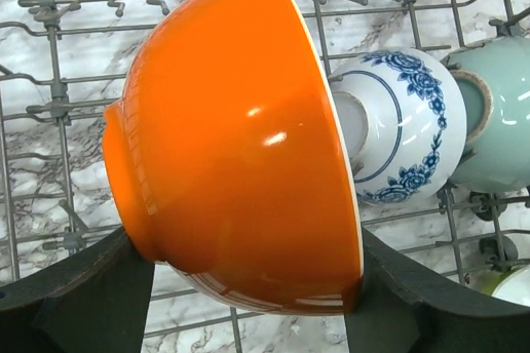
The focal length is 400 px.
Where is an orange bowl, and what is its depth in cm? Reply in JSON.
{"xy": [228, 169], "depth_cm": 9.1}
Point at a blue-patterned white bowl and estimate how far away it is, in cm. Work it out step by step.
Position in the image: (400, 106)
Opposite edges: (386, 49), (422, 198)
Span in pixels = √((422 − 386)² + (198 − 49)²) = 153 px
Actual span ≈ 10.3 cm
Depth = focal length × actual span / span in pixels = 400 × 10.3 / 153 = 26.9 cm
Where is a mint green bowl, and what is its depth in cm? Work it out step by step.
Position in the image: (523, 94)
Opposite edges: (510, 37), (521, 188)
Span in pixels = √((521 − 510)² + (188 − 37)²) = 151 px
Actual span ≈ 10.6 cm
Depth = focal length × actual span / span in pixels = 400 × 10.6 / 151 = 28.1 cm
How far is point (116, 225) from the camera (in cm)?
33.3
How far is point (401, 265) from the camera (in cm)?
9.5
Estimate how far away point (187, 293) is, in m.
0.335
